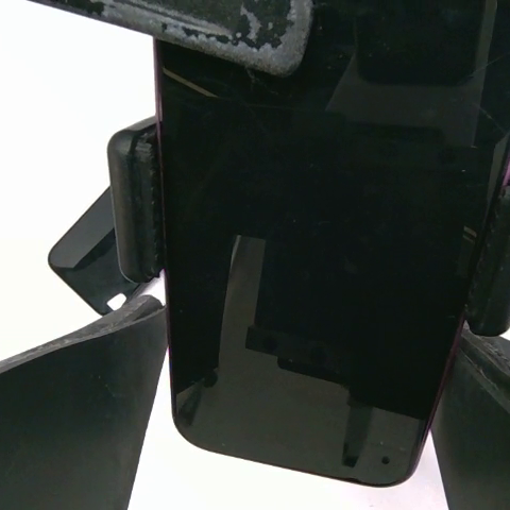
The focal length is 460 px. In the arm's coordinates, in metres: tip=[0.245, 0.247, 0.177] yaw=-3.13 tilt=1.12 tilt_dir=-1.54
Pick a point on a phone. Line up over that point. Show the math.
Phone: at (335, 164)
Going straight down, the gripper lands at: (288, 309)
Offset right in the image ≈ 0.013 m
Offset up in the image ≈ 0.020 m
Image right, in the arm's axes = (cos(yaw), sin(yaw)) = (cos(-3.13), sin(-3.13)) = (-1.000, -0.012)
Image up, in the arm's axes = (-sin(yaw), cos(yaw)) = (0.012, -1.000)
Move = offset right * image right + offset up * image up = 0.013 * (-1.000, -0.012) + 0.020 * (0.012, -1.000) = (-0.013, -0.020) m
Goal = tip + move = (0.245, 0.247) + (-0.013, -0.020) = (0.232, 0.227) m
Distance to move = sqrt((-0.013)^2 + (-0.020)^2) = 0.024 m
Lined up before the move (within 0.02 m)? 0.024 >= 0.02, so no
